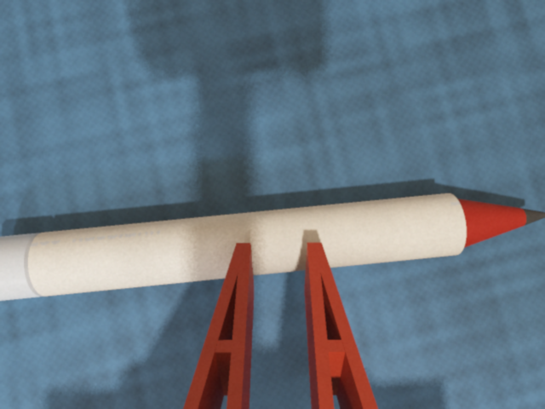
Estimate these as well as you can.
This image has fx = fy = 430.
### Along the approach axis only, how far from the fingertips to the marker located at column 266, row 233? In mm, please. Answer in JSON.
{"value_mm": 6}

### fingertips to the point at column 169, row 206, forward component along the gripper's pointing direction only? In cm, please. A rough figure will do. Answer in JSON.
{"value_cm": 2}

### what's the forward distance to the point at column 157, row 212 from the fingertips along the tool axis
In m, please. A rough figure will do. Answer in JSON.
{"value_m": 0.02}

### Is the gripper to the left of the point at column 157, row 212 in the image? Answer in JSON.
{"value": false}

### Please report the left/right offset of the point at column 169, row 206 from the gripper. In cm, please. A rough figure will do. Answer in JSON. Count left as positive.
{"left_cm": 3}

